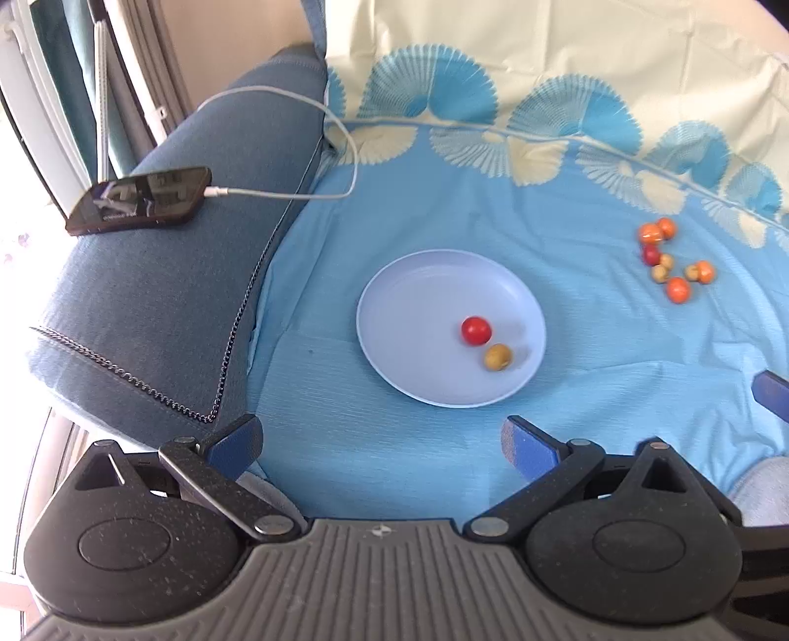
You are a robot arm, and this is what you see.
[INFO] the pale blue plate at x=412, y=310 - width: 20 centimetres
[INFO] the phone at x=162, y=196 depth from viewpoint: 28 centimetres
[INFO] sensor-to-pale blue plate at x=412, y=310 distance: 40 centimetres
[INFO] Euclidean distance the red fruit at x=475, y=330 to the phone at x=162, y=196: 33 centimetres
